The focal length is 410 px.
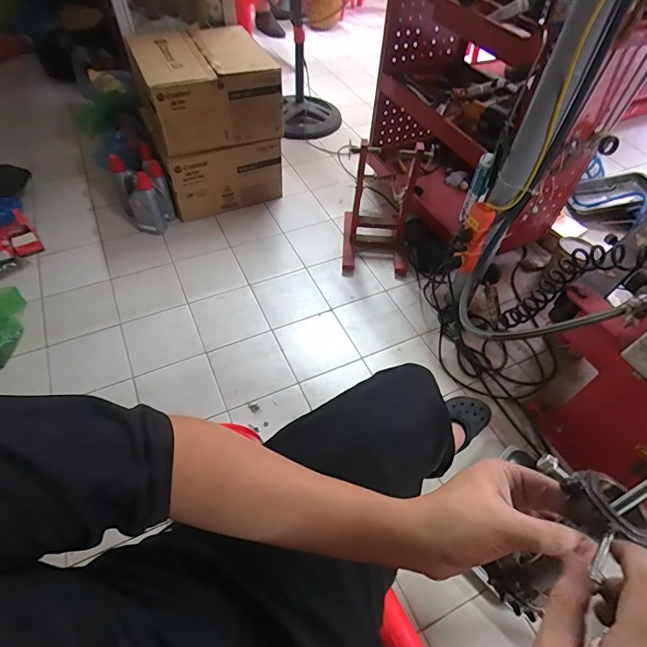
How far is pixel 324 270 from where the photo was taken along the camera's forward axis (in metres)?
1.43

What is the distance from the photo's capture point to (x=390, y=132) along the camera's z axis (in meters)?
1.74

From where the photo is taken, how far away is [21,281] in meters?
1.38

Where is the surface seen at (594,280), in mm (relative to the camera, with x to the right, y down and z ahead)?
(623, -99, 938)

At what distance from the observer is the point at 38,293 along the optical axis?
134.0 centimetres

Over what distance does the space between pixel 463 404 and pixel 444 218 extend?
1.00 metres

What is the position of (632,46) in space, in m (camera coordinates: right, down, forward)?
(0.727, -0.653, 0.962)

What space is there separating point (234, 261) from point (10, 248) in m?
0.77

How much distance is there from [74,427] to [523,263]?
1536 mm

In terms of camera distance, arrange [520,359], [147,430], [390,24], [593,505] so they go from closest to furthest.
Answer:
[593,505] → [147,430] → [520,359] → [390,24]

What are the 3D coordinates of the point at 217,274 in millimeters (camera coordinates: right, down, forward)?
(-365, -170, 1408)

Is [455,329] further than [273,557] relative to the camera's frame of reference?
Yes

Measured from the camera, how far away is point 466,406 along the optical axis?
1.05 m

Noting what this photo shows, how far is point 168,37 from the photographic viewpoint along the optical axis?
4.451 feet

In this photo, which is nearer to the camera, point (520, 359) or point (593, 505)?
point (593, 505)

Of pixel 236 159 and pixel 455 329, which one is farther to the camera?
pixel 236 159

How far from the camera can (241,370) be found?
115.9cm

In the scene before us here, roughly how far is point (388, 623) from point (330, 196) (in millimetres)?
1494

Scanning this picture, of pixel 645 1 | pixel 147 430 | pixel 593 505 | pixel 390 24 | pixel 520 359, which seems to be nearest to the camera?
pixel 593 505

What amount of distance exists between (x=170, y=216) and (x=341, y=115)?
3.766 ft

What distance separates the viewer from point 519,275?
57.98 inches

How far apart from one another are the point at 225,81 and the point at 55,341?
951 mm

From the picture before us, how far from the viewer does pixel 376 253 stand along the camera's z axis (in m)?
1.48
